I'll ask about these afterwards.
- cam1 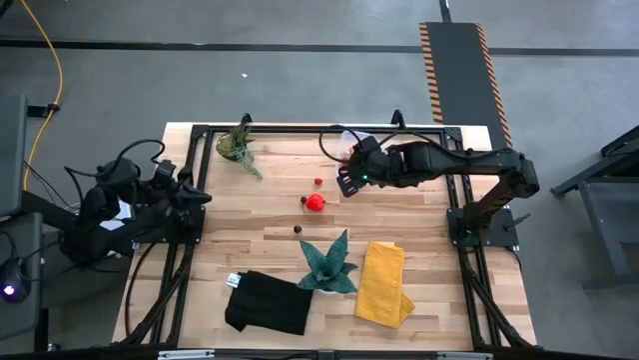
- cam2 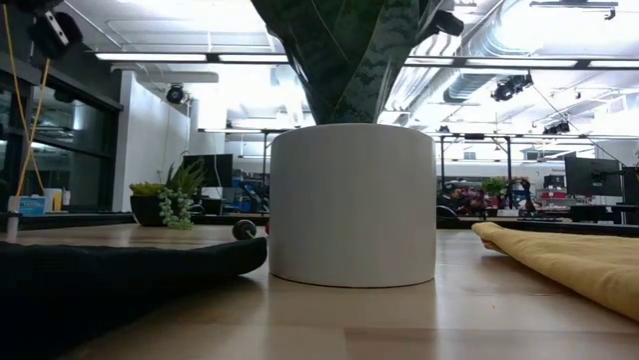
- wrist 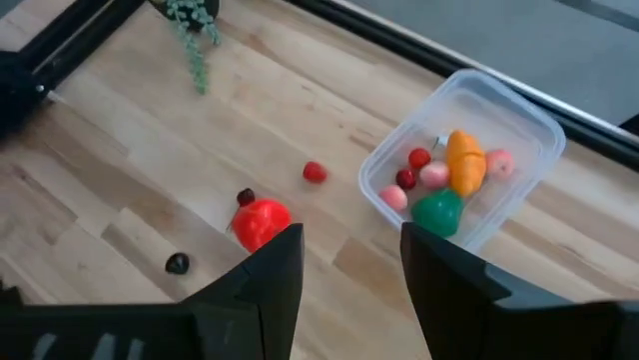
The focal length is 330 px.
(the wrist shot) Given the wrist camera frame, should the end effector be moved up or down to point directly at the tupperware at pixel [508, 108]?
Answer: Up
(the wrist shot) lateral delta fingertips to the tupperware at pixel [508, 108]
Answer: Right 16.6 cm
